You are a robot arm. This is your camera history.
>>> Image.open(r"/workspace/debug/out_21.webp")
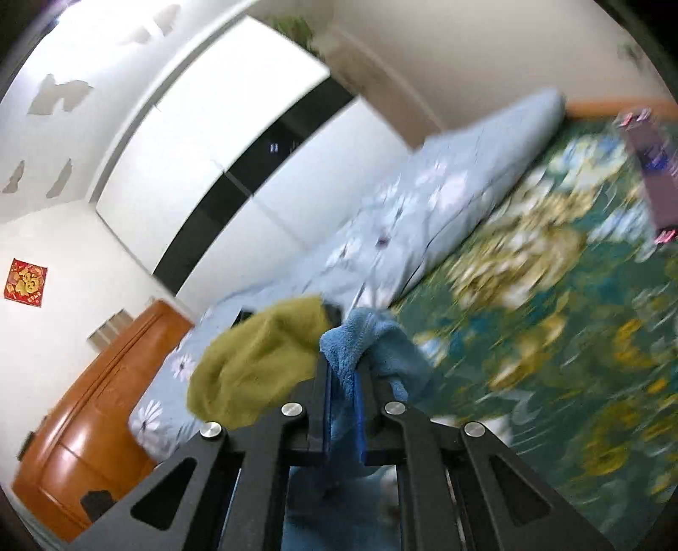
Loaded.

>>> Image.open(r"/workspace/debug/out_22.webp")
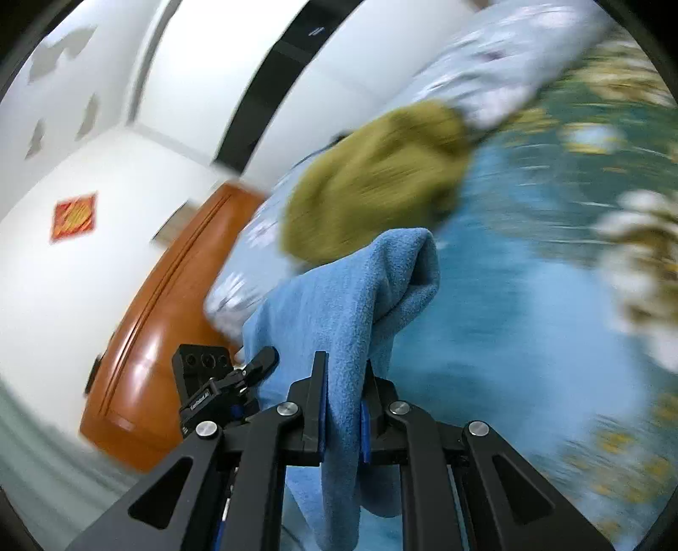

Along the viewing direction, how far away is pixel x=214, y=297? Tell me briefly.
3.0 ft, roughly.
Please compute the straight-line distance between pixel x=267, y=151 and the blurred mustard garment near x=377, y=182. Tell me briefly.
They're about 5.3 ft apart.
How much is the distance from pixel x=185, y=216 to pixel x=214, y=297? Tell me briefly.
About 2.8 ft apart.
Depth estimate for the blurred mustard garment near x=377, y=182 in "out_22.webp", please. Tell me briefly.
I'd estimate 1.2 ft.
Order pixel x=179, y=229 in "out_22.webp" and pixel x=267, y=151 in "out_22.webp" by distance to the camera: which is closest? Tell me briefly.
Pixel x=179, y=229 in "out_22.webp" is the nearer one.
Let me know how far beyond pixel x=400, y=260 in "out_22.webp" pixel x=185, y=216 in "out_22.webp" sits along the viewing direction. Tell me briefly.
It's 4.3 ft deeper.
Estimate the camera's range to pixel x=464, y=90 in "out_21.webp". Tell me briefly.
Pixel x=464, y=90 in "out_21.webp" sits about 5.6 ft away.
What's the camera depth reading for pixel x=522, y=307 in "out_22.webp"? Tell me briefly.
I'd say 0.7 ft.
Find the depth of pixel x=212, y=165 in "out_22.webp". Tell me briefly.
About 5.7 ft.
